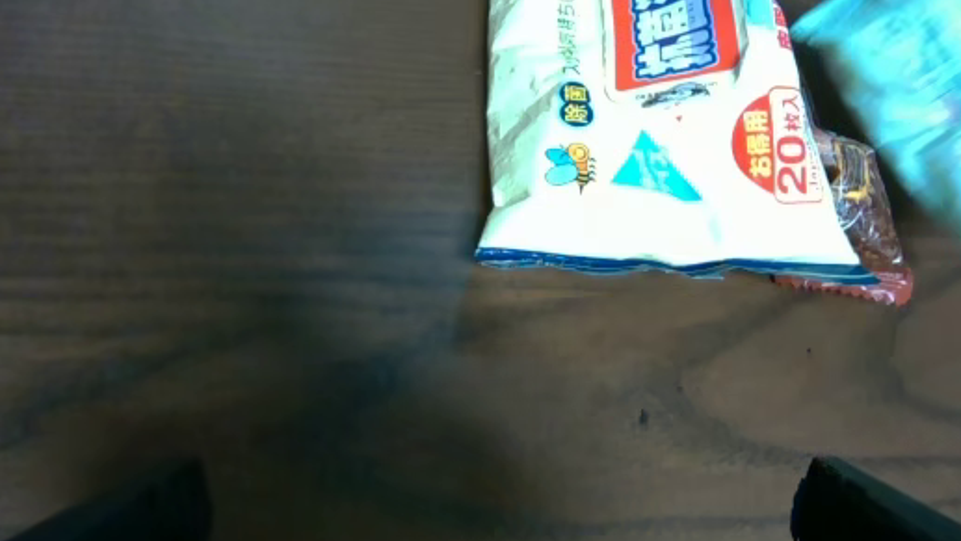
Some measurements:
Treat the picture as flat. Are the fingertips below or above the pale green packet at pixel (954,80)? below
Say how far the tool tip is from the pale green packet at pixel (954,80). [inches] 9.2
